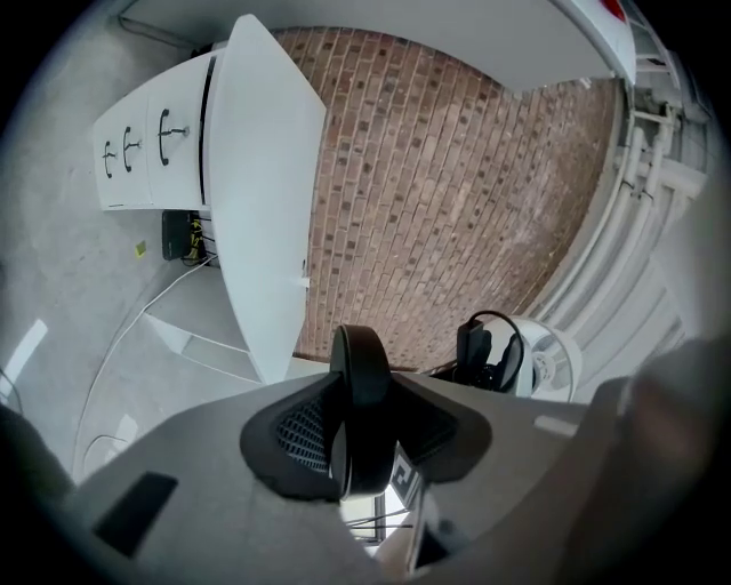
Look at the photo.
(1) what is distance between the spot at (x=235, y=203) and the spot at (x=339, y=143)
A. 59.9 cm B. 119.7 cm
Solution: A.
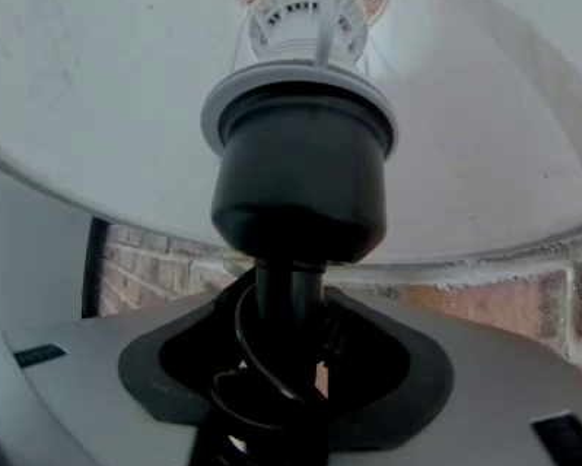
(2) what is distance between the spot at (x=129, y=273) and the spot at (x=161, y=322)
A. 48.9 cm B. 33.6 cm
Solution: A.
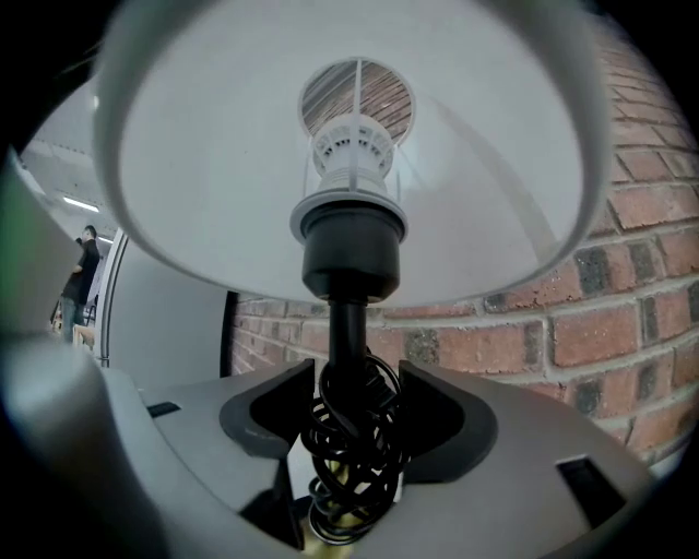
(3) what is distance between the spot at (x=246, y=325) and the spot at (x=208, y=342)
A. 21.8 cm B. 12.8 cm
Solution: A.
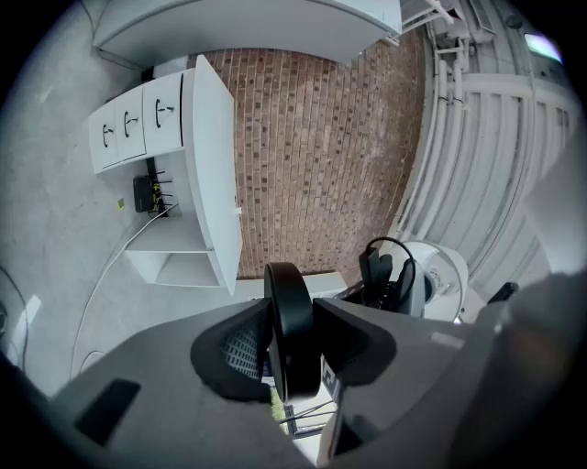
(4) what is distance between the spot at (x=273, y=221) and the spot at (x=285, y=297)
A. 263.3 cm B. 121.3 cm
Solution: B.
